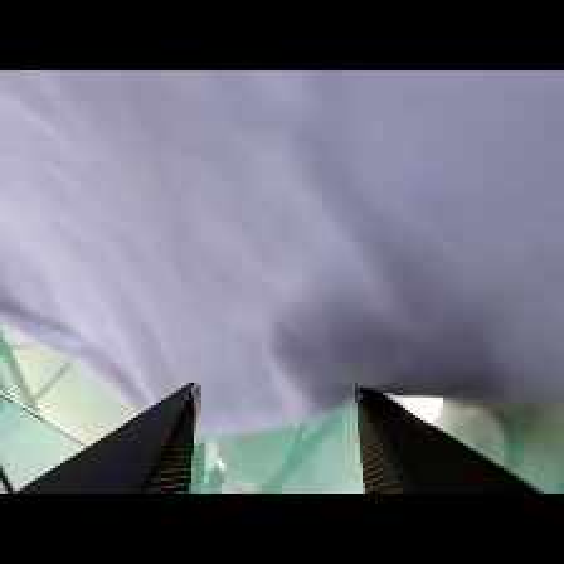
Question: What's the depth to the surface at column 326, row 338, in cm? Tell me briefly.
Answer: The camera sees the surface at column 326, row 338 at a depth of 17.2 centimeters.

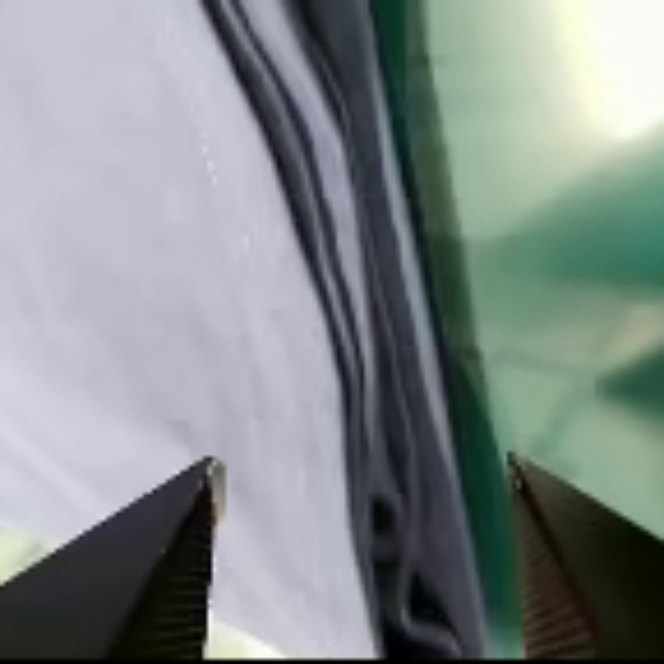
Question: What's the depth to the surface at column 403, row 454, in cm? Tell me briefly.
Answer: The camera sees the surface at column 403, row 454 at a depth of 23.2 centimeters.

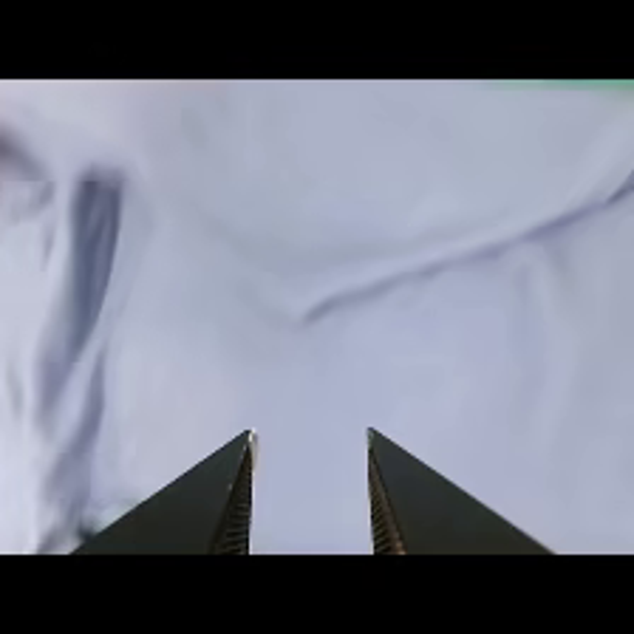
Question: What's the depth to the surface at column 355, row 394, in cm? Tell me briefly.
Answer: The camera sees the surface at column 355, row 394 at a depth of 39.9 centimeters.

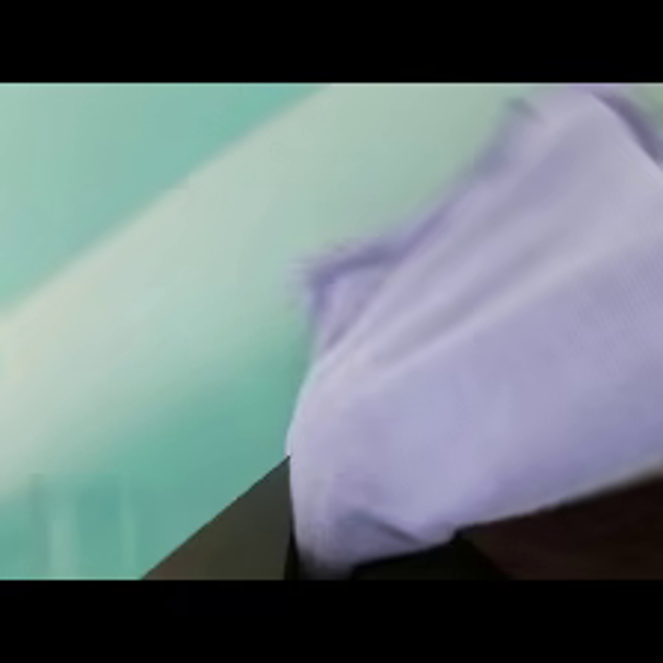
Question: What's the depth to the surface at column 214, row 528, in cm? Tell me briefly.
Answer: The camera sees the surface at column 214, row 528 at a depth of 12.2 centimeters.

